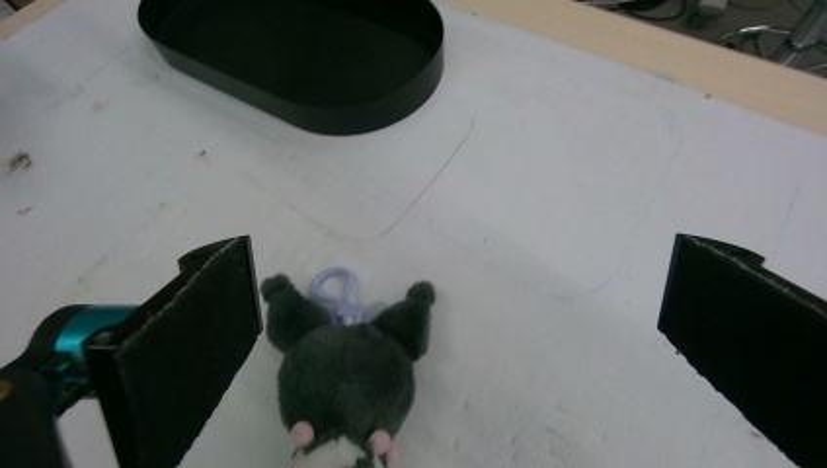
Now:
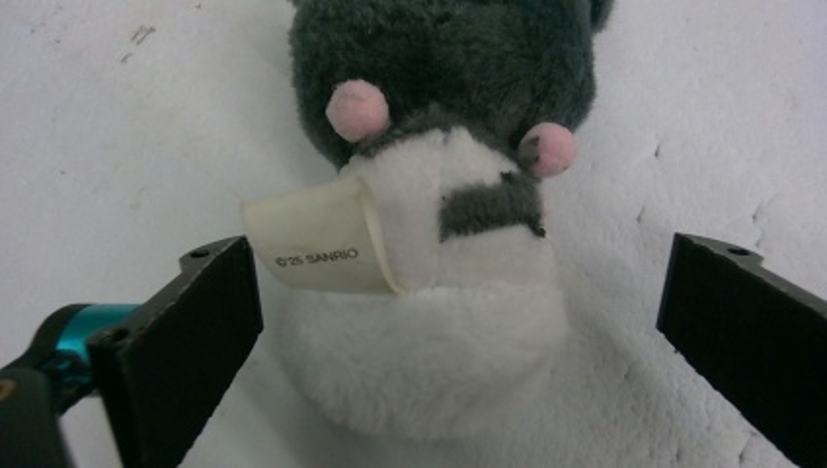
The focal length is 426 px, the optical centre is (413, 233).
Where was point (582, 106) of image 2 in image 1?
[405, 407]
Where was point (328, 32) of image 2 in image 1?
[291, 399]
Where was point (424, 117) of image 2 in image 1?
[327, 435]
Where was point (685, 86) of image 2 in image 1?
[479, 367]
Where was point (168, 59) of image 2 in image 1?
hidden
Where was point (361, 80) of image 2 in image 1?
[304, 422]
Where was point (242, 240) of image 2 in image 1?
on the gripper
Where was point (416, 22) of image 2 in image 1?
[324, 396]
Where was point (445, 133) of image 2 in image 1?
[336, 440]
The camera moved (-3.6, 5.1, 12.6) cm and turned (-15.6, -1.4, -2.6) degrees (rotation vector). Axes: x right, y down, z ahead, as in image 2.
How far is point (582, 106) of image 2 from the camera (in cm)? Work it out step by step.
Same point in image 1: (405, 407)
Lens distortion: small
Without the rotation = (405, 407) rotated by (15.6, 1.4, 2.6) degrees = (411, 282)
Shift in y = 282 - 106 = 176 px
Pixels from centre = 282 - 233 = 49 px
Depth = (focal length * move down - pixels from centre * move ahead) / shift = (426 * 5.1 - 49 * 12.6) / 176 = (2172.6 - 617.4) / 176 = 1555.2 / 176 = 8.8 cm
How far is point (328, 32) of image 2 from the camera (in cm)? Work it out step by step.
Same point in image 1: (291, 399)
Lens distortion: small
Without the rotation = (291, 399) rotated by (15.6, 1.4, 2.6) degrees = (305, 270)
Shift in y = 270 - 32 = 238 px
Pixels from centre = 270 - 233 = 37 px
Depth = (focal length * move down - pixels from centre * move ahead) / shift = (426 * 5.1 - 37 * 12.6) / 238 = (2172.6 - 466.2) / 238 = 1706.4 / 238 = 7.2 cm
